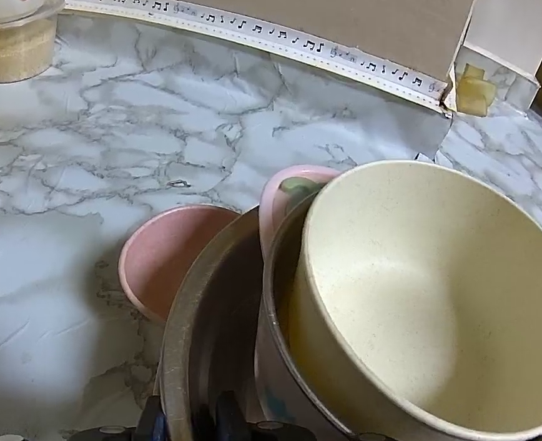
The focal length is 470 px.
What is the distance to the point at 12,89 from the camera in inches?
15.73

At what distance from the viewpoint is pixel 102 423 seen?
0.205m

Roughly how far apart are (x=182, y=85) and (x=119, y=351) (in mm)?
287

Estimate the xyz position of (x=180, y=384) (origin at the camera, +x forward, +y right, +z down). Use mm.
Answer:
(131, -26, 48)

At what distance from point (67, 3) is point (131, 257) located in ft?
1.211

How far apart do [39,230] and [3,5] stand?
0.751ft

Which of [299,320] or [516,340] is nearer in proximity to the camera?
[299,320]

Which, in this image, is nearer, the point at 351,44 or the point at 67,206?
the point at 67,206

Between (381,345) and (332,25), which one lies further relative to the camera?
(332,25)

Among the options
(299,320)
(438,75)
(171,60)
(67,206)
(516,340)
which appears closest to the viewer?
(299,320)

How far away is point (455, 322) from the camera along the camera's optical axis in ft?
0.613

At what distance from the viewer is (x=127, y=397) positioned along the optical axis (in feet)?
0.715

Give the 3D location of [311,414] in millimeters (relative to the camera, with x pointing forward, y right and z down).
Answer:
(122, 12, 53)

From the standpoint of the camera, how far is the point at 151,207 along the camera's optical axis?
0.315m

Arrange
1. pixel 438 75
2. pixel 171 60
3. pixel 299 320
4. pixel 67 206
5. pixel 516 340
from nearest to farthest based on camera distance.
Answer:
pixel 299 320, pixel 516 340, pixel 67 206, pixel 438 75, pixel 171 60

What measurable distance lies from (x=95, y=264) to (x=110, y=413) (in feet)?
0.321

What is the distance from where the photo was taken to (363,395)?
4.55 inches

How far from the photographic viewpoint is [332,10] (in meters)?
0.382

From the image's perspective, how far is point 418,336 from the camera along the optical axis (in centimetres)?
18.1

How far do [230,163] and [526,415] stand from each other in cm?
28.1

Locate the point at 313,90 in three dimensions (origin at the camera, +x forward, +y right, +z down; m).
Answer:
(0.422, 0.041, -0.120)

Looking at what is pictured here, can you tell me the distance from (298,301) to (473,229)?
0.307 feet

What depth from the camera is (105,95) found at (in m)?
0.406
